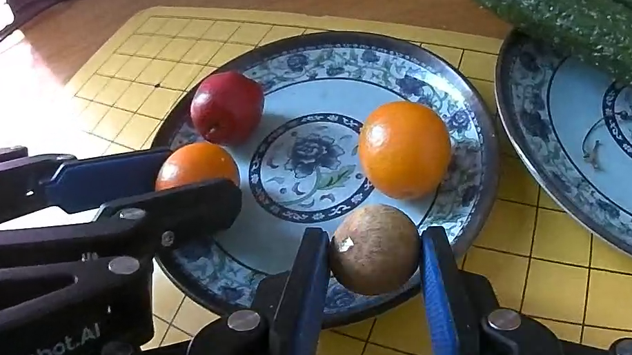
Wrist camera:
> In the camera's image, would moving the apple straight to the right head it toward the orange at pixel 404,151?
Yes
> In this frame rotated by 180 degrees, is the apple to the left or right of the orange at pixel 404,151?
Right
